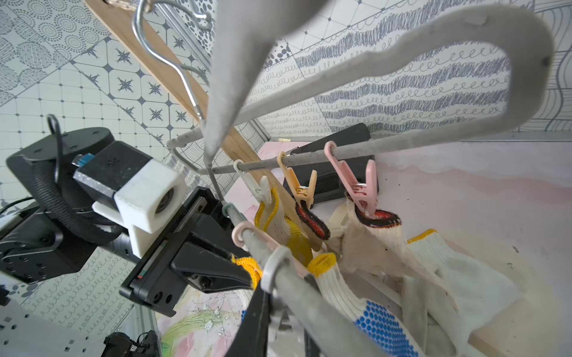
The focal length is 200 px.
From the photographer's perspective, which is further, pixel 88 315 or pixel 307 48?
pixel 88 315

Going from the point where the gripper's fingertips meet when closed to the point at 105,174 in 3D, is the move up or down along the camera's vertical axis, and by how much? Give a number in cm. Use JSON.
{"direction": "up", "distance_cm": 5.1}

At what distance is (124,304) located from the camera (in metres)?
0.70

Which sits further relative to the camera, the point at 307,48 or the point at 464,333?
the point at 307,48

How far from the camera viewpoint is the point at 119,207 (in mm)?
113

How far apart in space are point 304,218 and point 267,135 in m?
0.78

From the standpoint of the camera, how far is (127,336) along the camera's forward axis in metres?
0.47

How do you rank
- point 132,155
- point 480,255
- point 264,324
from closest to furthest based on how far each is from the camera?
point 264,324, point 132,155, point 480,255

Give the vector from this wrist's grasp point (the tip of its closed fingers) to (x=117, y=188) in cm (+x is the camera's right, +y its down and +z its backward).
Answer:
(-9.1, -4.4, -1.4)

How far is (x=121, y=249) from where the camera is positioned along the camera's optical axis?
19.7cm

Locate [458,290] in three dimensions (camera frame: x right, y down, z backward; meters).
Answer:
(0.219, 0.135, -0.249)

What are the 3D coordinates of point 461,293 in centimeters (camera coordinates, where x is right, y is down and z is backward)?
(22.0, 13.7, -24.6)

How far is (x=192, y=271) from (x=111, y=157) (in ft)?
0.31

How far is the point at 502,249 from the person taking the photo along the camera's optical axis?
0.898ft

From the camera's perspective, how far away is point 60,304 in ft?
1.96

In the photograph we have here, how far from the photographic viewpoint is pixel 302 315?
0.219 ft

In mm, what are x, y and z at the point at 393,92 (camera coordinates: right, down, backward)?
(249, -172, -450)

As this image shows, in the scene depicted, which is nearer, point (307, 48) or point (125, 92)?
point (307, 48)

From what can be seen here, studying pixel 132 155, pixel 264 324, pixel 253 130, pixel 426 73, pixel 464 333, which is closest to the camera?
pixel 264 324

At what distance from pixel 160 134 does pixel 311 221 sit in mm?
707

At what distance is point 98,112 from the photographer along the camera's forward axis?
23.83 inches

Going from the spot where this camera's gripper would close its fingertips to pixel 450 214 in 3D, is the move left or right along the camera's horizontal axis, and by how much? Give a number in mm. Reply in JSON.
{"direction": "right", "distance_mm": 280}

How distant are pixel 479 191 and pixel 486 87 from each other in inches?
6.66

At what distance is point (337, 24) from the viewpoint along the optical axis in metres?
0.41

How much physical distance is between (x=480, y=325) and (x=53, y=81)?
98.9 cm

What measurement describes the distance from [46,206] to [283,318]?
22.3 centimetres

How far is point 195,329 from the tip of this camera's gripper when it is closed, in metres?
0.55
